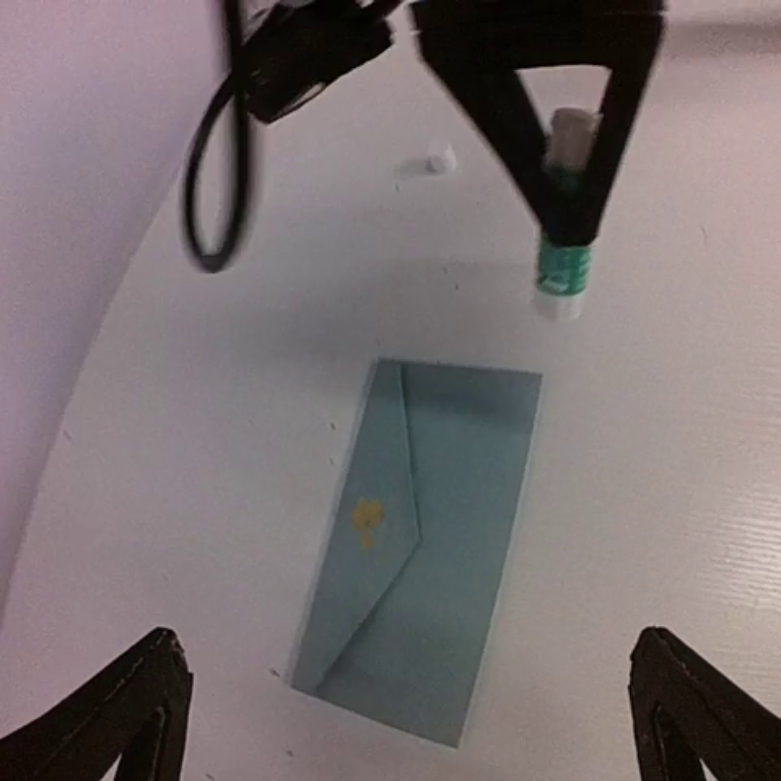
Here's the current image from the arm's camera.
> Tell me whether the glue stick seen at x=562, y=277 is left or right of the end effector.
Right
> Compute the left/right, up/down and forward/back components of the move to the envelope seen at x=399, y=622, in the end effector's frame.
Left: 8 millimetres / down: 156 millimetres / forward: 142 millimetres
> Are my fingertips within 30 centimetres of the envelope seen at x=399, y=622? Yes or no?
Yes
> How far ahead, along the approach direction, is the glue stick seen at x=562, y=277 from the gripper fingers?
140 millimetres
